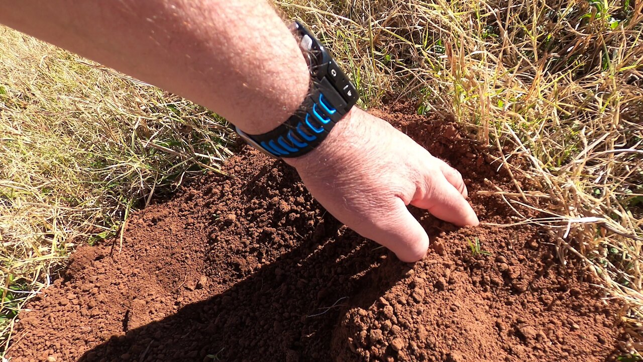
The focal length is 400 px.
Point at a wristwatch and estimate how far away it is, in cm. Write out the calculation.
Pixel: (312, 107)
Endpoints: (284, 156), (332, 57)
Span in pixels = √((332 - 284)² + (156 - 57)²) = 110 px
Physical span ≈ 9.0 cm
Distance from the camera = focal length · physical span / span in pixels = 400 · 9.0 / 110 = 32.7 cm
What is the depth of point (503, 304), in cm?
38.9
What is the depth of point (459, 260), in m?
0.408
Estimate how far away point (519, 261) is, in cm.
39.8
